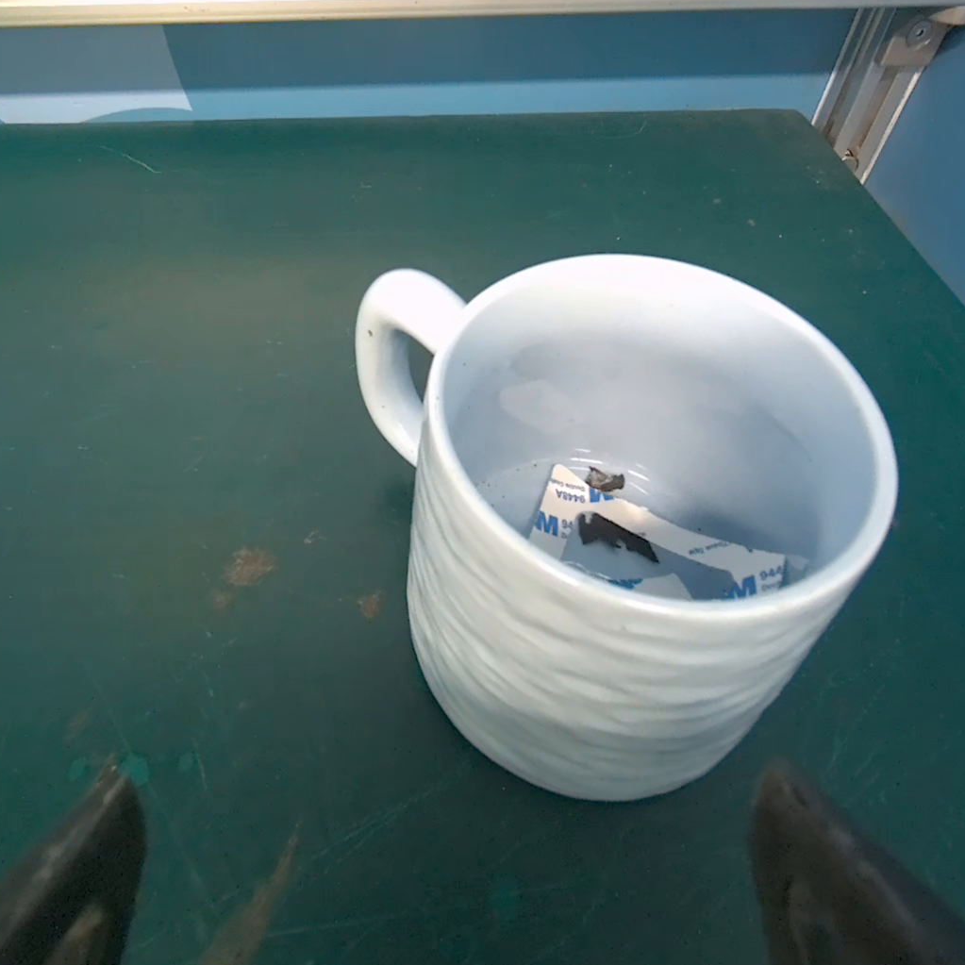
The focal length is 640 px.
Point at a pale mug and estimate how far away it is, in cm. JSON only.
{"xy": [625, 669], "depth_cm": 11.1}
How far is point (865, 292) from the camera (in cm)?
28.3
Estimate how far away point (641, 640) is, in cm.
10.6
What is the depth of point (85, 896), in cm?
8.3
